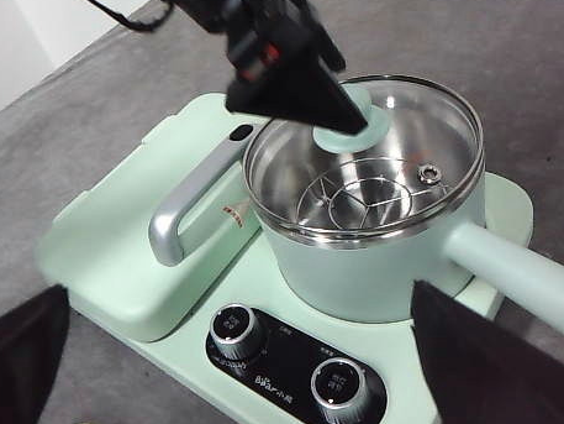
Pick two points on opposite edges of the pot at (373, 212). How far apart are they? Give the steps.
Real size ≈ 16.8 cm
Edges: (375, 321), (393, 77)
Apparent size = √((393 − 375)² + (321 − 77)²) = 245 px
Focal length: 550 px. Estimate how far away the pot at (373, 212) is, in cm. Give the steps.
Distance = focal length × real size / apparent size = 550 × 16.8 / 245 = 37.7 cm
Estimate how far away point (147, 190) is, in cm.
50.2
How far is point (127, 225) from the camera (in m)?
0.47
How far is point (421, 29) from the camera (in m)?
0.73
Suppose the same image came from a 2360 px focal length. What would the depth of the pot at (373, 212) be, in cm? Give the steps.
Distance = focal length × real size / apparent size = 2360 × 16.8 / 245 = 161.8 cm
